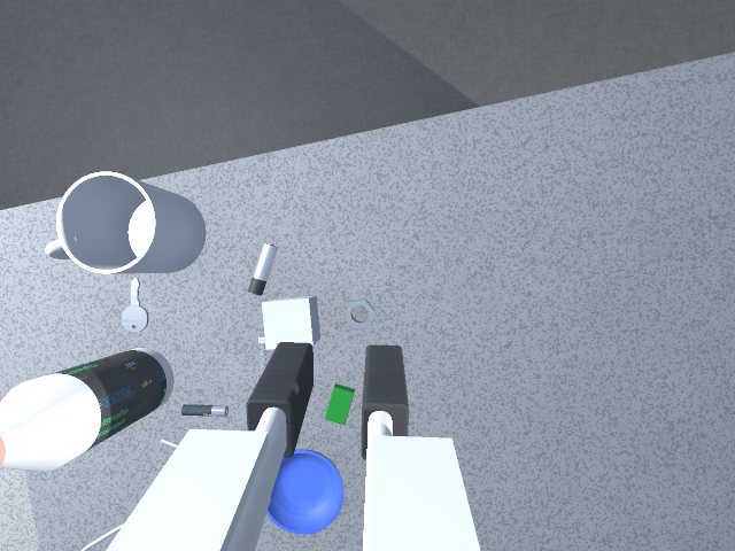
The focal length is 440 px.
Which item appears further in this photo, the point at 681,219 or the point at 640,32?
the point at 640,32

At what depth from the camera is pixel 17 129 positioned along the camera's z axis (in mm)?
1178

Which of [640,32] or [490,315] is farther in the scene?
[640,32]

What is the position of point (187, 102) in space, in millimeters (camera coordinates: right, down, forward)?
(-469, -451, 1156)

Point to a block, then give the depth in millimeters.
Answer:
[291, 320], 397 millimeters

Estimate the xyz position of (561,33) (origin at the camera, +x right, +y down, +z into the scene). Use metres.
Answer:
(0.484, -0.605, 1.108)

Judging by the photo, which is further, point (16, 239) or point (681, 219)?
point (16, 239)

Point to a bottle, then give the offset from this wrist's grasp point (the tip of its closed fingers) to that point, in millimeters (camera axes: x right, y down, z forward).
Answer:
(79, 408), offset (-196, 68, 185)

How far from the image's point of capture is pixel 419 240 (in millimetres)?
434

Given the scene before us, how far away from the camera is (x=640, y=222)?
1.389ft

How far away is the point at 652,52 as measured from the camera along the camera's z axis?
109.8 cm

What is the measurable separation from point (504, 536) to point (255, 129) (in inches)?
41.17

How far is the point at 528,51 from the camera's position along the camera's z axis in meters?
1.112

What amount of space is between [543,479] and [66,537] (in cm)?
48.6

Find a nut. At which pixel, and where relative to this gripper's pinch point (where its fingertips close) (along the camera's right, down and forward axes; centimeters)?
(353, 319), offset (-0.6, 1.6, 29.6)

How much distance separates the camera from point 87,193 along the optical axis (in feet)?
1.206

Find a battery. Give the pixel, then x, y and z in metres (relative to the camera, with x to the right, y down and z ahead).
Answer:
(263, 269), at (-0.100, -0.006, 0.427)

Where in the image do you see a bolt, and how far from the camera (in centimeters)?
(262, 352), 43.5 centimeters

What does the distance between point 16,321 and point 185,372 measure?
0.602ft

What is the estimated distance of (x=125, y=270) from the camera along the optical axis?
35.2cm

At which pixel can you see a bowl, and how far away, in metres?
(306, 493), 0.438 metres

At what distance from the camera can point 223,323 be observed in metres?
0.444

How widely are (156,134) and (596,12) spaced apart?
1160 millimetres
